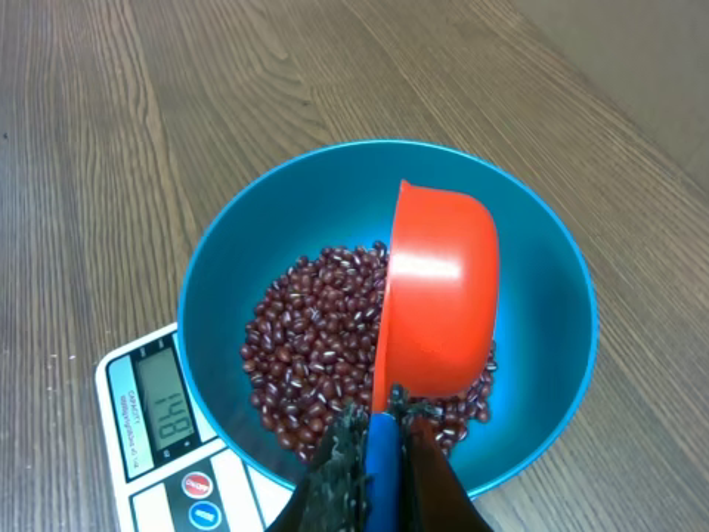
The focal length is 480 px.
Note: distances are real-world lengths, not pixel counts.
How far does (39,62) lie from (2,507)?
37.7cm

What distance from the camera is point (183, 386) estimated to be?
0.261m

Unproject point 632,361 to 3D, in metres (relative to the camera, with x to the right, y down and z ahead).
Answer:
(0.171, 0.059, 0.280)

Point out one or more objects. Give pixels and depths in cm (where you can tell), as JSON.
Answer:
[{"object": "scale", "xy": [148, 442], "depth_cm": 24.9}, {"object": "beans", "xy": [302, 340], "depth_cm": 22.5}, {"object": "scoop", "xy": [437, 288]}, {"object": "bowl", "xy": [554, 296], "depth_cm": 20.9}]

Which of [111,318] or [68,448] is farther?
[111,318]

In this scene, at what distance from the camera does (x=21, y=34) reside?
1.553ft

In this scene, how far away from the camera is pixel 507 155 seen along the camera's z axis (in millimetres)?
378

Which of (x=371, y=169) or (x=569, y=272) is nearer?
(x=569, y=272)

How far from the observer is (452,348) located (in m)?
0.121

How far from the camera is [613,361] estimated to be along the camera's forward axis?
0.921ft

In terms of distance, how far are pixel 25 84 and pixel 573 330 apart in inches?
18.86

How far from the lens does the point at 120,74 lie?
0.440 meters

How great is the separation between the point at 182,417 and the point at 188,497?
0.127ft

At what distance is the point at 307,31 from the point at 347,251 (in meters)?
0.306

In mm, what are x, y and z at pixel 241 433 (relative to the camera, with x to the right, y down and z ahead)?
(-40, 61, 177)

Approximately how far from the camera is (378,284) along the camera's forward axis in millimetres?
255

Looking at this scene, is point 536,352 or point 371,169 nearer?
point 536,352

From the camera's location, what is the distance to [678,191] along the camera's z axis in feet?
1.165
